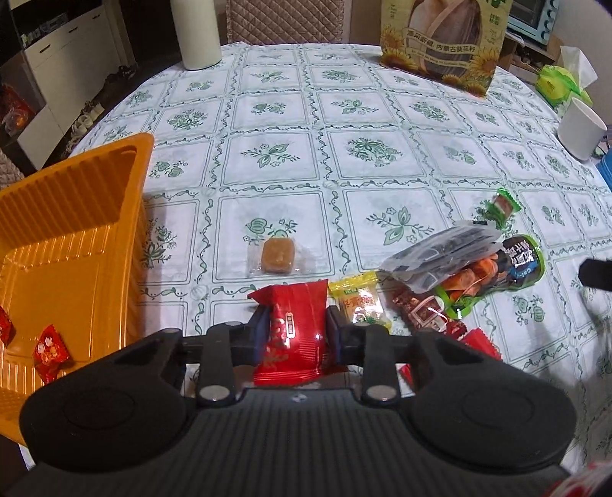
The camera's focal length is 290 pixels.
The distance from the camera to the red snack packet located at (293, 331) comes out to 133 millimeters.
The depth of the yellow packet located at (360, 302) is 168 millimeters.
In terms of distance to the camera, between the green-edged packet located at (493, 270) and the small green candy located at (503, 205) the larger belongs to the small green candy.
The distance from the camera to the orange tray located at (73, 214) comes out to 197 millimeters.
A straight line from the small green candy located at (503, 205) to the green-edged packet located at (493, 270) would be 88 millimeters long.
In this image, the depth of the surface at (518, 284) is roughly 173 millimeters.
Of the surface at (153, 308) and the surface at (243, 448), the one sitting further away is the surface at (153, 308).
